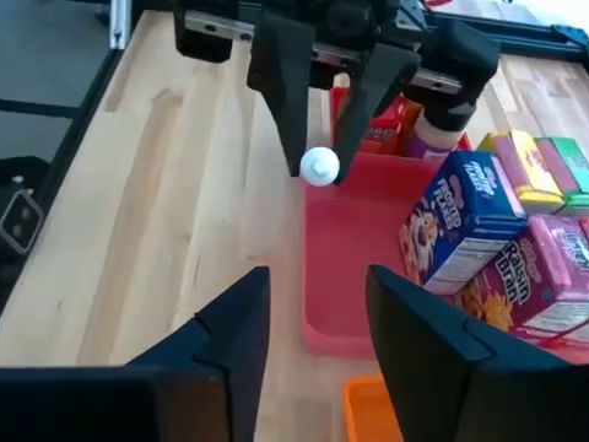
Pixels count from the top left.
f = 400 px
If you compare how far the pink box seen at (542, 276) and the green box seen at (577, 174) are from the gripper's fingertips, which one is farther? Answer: The green box
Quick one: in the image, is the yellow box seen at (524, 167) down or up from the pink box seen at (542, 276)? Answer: Up
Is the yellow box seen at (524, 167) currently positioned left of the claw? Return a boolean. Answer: False
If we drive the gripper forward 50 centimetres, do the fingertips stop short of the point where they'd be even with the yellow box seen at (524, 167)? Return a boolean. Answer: False
